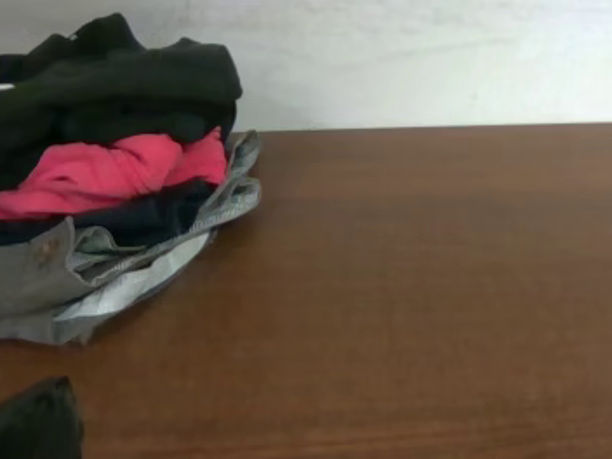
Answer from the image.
- Is pixel <19, 200> at a shallower depth than pixel <466, 176>? Return JSON.
- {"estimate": true}
- What is the distance between the camera and pixel <68, 21>? (in inches) Return JSON.
- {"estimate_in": 23}
- How far into the scene is pixel <223, 439>, counting from the camera? (in inches) Return JSON.
- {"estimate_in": 12}
- What depth would a depth sensor at the camera report for pixel <277, 261>? (in inches) Return JSON.
- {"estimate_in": 17}
- Order pixel <604, 437> and pixel <280, 119> by distance to the camera: which is closest? Return JSON.
- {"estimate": "pixel <604, 437>"}
